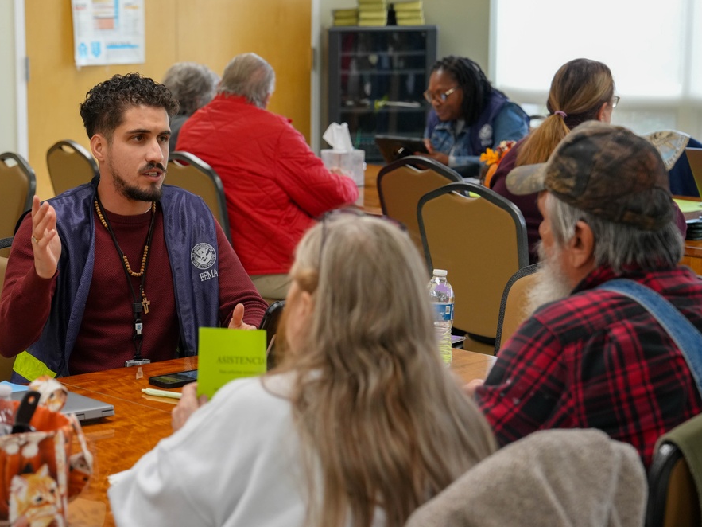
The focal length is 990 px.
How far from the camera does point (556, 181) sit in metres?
1.52

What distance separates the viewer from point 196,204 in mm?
2640

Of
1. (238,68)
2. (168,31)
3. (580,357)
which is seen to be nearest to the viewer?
(580,357)

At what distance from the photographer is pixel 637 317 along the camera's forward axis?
1401 millimetres

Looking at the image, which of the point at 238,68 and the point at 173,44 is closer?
the point at 238,68

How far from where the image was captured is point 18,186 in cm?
423

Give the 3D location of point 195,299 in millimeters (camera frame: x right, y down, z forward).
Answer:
(-397, 93, 2525)

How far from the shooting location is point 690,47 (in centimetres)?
619

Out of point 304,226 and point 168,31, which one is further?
point 168,31

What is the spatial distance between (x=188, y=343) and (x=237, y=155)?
172cm

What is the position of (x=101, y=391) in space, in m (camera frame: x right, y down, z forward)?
(-0.51, 0.26, 2.01)

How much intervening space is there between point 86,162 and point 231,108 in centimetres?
89

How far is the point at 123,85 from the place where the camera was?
2.54 metres

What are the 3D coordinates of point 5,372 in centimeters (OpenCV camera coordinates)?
(-87, 27, 248)

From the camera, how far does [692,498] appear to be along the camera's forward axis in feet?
4.09

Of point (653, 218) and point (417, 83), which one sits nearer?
point (653, 218)

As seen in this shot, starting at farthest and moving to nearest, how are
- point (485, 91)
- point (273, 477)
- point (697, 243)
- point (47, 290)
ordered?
point (485, 91), point (697, 243), point (47, 290), point (273, 477)

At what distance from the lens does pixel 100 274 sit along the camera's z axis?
243 centimetres

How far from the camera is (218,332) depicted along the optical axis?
1.40 m

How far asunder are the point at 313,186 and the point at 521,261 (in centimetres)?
120

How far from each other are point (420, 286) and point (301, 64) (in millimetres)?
6695

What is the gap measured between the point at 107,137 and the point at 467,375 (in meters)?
1.12

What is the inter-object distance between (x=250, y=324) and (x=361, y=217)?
1.27m
